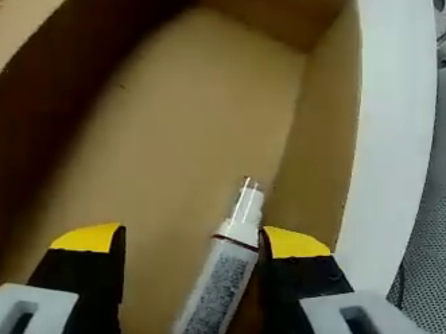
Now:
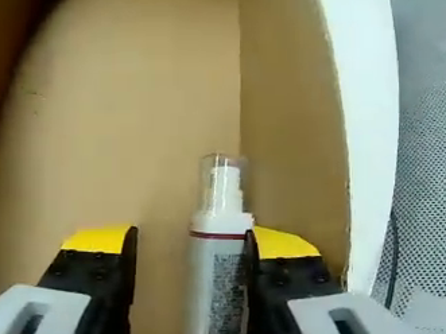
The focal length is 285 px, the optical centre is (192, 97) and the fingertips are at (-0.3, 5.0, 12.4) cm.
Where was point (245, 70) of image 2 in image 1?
[299, 120]
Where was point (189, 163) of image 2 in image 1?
[232, 183]
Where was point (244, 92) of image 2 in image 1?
[290, 139]
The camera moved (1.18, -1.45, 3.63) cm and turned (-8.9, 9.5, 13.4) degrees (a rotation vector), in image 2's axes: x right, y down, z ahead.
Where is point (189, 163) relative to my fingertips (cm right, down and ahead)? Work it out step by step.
In image 1: (232, 183)
Lens distortion: small
Corrected for the turn = (232, 183) rotated by (8.9, -9.5, -13.4) degrees = (197, 130)
Shift in y = 130 - 163 = -33 px
Pixels from centre = 130 - 97 = 33 px
Depth = (focal length * move down - pixels from centre * move ahead) / shift = (285 * (-1.45) - 33 * 3.63) / (-33) = (-413.25 - 119.79) / (-33) = -533.04 / (-33) = 16.2 cm
Right of the camera = (x - centre x) * depth / focal length = (189 - 192) * 16.2 / 285 = -0.2 cm
Down from the camera = (y - centre y) * depth / focal length = (163 - 97) * 16.2 / 285 = 3.8 cm
From the fingertips = (right, down, depth) - fingertips = (-0.2, 3.8, 16.2) - (-0.3, 5.0, 12.4) = (0.1, -1.2, 3.8) cm
If I closed now, would that point be between the fingertips? no
